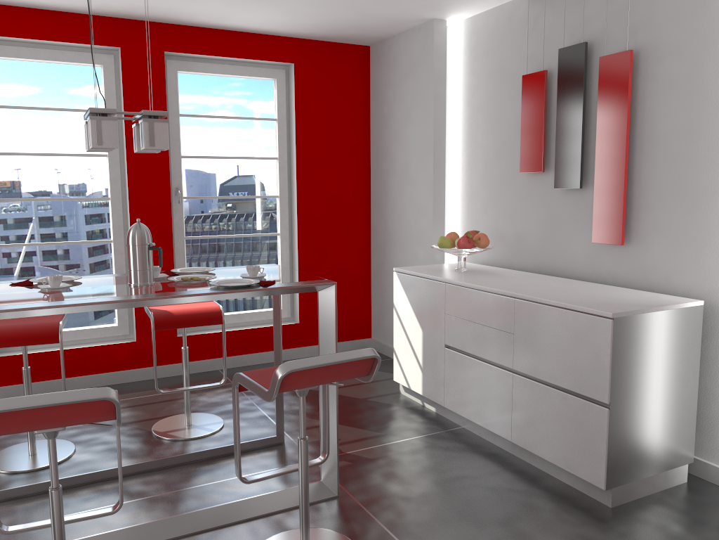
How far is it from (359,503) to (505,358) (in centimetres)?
106

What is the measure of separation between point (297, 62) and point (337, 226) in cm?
135

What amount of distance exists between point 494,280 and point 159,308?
1.92 metres

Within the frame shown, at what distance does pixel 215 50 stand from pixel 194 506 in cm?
330

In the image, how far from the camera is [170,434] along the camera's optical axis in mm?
3598

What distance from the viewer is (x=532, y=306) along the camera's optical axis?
9.97 feet

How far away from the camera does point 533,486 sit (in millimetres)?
2962

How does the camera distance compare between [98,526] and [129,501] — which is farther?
[129,501]

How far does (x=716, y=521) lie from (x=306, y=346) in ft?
10.9

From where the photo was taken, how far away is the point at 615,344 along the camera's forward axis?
2.65m

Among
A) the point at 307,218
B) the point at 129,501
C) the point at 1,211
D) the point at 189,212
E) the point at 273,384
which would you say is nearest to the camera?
the point at 273,384

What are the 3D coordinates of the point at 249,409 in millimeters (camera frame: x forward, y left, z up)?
(4028, 711, -902)

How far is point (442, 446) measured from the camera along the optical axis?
3.42 m

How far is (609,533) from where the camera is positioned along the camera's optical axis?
255 centimetres

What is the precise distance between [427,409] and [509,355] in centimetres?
97

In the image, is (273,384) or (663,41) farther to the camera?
(663,41)

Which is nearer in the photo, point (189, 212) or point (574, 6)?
point (574, 6)

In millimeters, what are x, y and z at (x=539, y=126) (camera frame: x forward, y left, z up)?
(3773, -1091, 870)

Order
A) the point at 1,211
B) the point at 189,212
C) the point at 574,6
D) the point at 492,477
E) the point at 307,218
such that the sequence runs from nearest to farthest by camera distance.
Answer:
the point at 492,477
the point at 574,6
the point at 1,211
the point at 189,212
the point at 307,218

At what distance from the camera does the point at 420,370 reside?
3989 millimetres

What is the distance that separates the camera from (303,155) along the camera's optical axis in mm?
5074

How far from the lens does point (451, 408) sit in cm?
371

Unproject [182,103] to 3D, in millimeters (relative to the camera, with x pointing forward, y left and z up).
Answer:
(4711, 1336, 1256)
